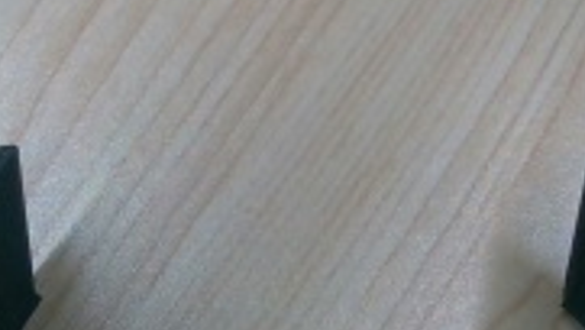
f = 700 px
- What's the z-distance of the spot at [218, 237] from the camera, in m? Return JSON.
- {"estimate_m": 0.106}
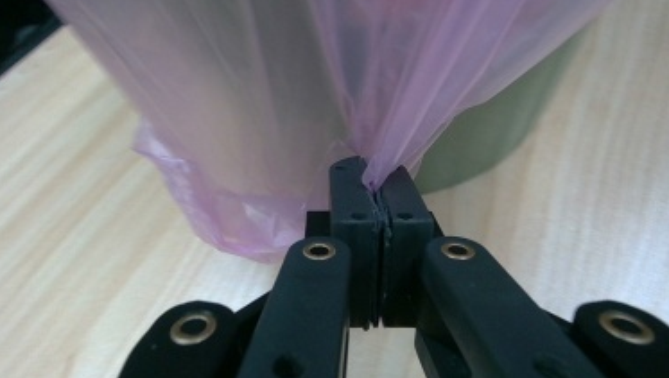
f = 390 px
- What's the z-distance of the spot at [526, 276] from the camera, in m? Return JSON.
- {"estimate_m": 0.149}
